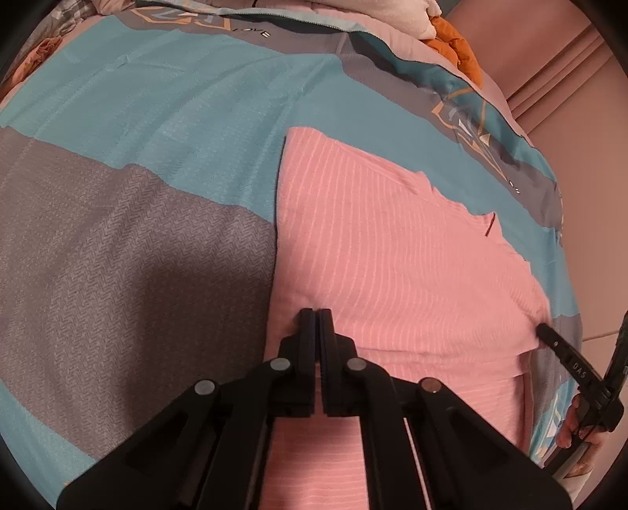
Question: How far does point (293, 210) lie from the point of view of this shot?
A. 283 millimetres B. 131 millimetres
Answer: B

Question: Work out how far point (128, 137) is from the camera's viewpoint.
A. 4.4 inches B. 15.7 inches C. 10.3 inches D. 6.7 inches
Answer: A

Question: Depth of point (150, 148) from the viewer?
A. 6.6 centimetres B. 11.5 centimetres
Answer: B

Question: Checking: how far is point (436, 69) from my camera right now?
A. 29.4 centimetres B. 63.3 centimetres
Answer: A

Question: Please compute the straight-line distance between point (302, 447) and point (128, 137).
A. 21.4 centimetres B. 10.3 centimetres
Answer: A

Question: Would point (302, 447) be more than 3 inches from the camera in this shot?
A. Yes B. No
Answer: A

